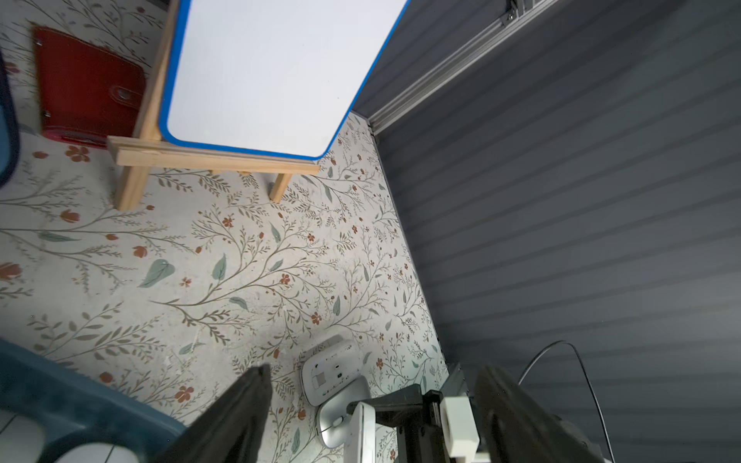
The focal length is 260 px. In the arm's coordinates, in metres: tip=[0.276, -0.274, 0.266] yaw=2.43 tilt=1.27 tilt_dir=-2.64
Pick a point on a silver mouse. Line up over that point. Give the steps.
Silver mouse: at (330, 426)
Where the gripper would land: (155, 412)
Error right in the image: about 0.197 m
Error up in the image: about -0.005 m
Image right, in the arm's axes = (cos(yaw), sin(yaw)) = (cos(2.43), sin(2.43)) = (-0.757, 0.653)
Image up, in the arm's axes = (-sin(yaw), cos(yaw)) = (-0.653, -0.757)
Move = error right * image right + error up * image up = 0.197 * (-0.757, 0.653) + (-0.005) * (-0.653, -0.757) = (-0.146, 0.132) m
Target = tip + move = (0.276, -0.274) + (-0.146, 0.132) = (0.130, -0.142) m
Length of the move = sqrt((-0.146)^2 + 0.132^2) = 0.197 m
Lined up before the move (within 0.02 m)? 0.197 >= 0.02, so no
